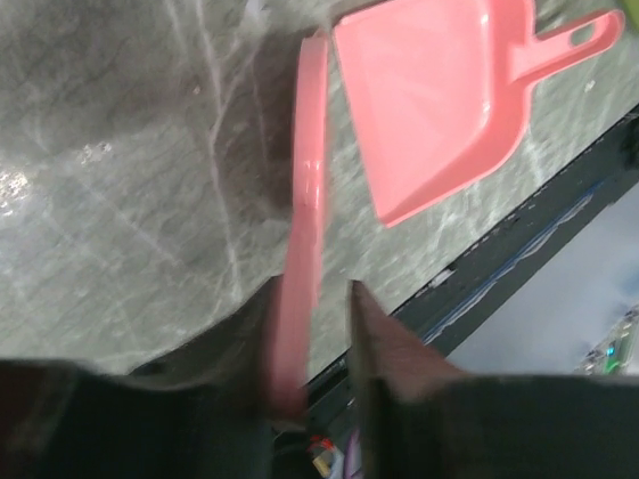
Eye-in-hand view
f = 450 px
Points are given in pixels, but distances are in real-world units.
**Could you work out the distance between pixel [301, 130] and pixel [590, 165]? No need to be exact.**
roughly 43 cm

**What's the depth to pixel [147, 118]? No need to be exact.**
roughly 21 cm

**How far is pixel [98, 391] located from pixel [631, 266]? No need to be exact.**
roughly 85 cm

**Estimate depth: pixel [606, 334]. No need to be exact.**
roughly 80 cm

